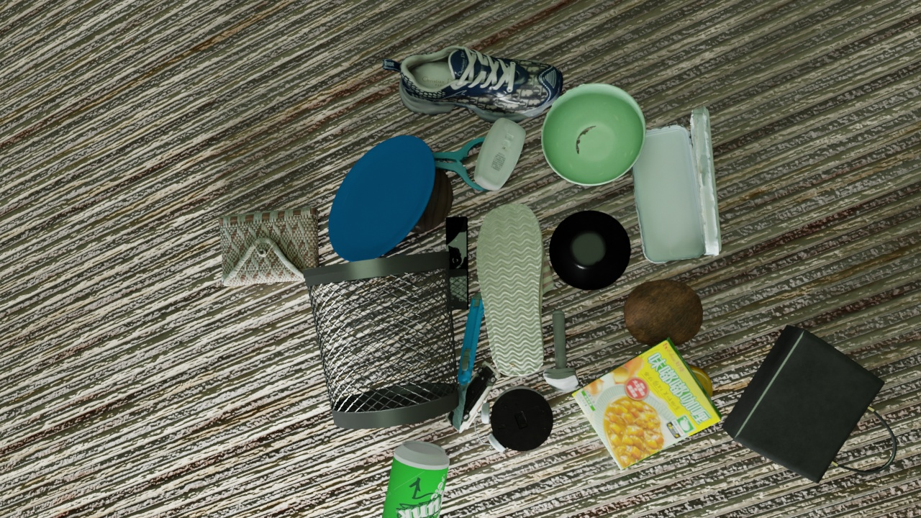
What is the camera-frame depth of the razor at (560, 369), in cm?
99.6
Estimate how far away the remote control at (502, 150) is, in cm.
103.1
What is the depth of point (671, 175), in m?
0.89
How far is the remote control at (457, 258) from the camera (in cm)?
106.3
